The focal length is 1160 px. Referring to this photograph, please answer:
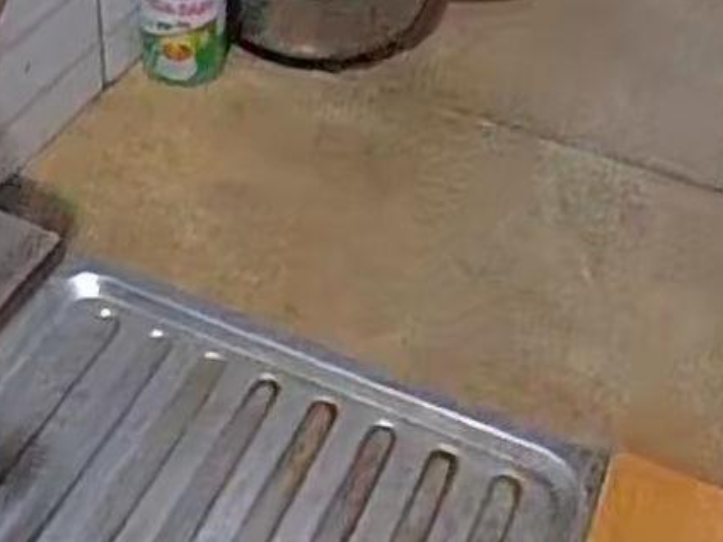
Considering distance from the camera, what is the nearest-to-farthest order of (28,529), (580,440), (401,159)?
(28,529)
(580,440)
(401,159)

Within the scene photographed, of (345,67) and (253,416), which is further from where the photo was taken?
(345,67)

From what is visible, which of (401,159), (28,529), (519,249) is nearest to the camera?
(28,529)

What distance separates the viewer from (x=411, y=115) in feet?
3.314

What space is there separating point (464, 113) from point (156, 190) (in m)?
0.285

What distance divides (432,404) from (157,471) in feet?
0.606

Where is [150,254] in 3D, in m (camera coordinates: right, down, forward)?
(-0.154, -0.012, 0.846)

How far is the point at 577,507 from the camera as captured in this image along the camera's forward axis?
74.0 centimetres

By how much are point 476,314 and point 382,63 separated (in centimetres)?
31.7

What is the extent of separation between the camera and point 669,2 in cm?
125.6

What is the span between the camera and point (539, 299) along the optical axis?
2.755 ft

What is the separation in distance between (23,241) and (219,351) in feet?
0.528

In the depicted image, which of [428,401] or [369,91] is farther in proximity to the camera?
[369,91]

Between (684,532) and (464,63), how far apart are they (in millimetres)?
511

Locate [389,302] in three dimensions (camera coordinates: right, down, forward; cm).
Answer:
(1.9, 2.2, 84.3)

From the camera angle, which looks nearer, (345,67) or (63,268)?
(63,268)

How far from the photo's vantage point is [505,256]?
85.8 centimetres

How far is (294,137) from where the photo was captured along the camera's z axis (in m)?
0.991

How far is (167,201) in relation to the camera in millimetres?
896

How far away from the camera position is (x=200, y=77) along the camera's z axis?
1.020 meters

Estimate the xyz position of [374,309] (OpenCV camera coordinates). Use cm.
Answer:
(0.8, 2.7, 83.9)

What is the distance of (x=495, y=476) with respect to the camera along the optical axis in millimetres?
752

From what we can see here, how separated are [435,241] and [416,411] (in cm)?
16.4
